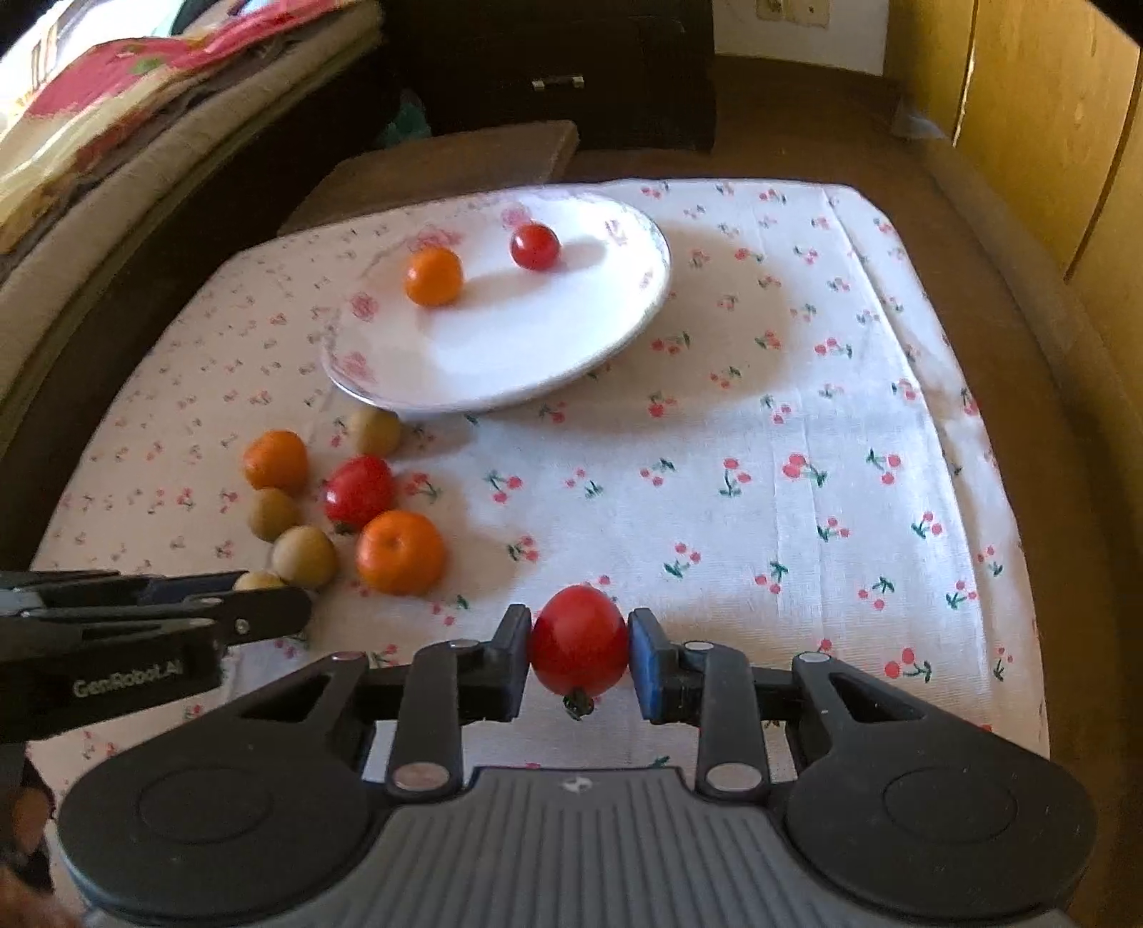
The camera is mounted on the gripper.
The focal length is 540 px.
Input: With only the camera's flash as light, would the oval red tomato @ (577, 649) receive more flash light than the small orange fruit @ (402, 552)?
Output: yes
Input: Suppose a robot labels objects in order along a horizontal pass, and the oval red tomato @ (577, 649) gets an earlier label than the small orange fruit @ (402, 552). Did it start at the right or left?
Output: right
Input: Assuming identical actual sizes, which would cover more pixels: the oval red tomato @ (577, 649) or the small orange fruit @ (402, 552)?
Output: the oval red tomato
